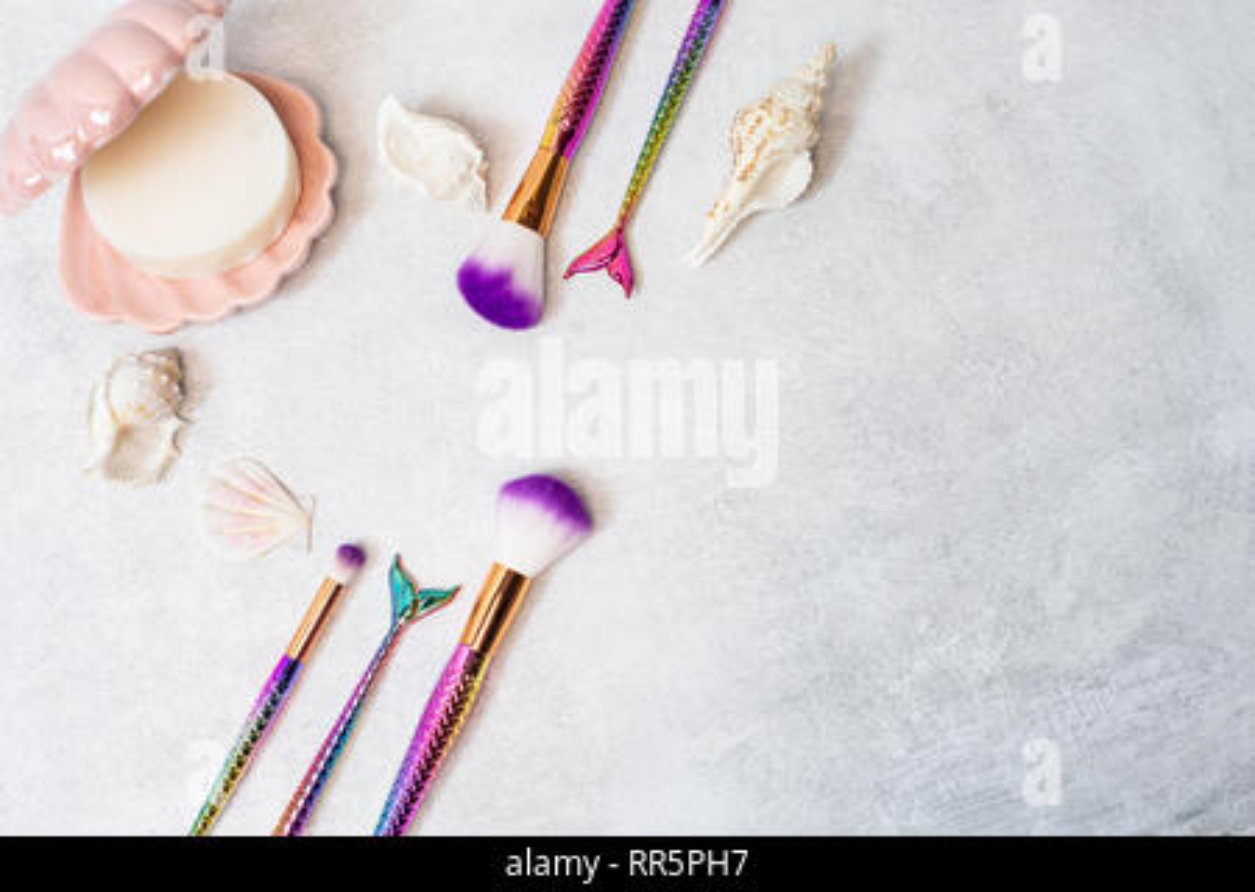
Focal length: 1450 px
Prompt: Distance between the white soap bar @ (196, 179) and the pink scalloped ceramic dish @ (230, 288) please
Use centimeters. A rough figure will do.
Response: Approximately 4 cm.

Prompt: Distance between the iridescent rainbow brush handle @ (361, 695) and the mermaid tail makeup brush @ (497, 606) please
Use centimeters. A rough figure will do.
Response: Approximately 5 cm.

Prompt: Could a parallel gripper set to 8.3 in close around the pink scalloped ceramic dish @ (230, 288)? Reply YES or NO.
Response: YES.

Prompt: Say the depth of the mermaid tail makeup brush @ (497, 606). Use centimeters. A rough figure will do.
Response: Approximately 47 cm.

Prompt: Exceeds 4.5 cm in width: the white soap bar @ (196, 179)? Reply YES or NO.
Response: YES.

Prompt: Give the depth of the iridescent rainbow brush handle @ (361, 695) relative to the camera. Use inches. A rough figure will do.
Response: Approximately 19 in.

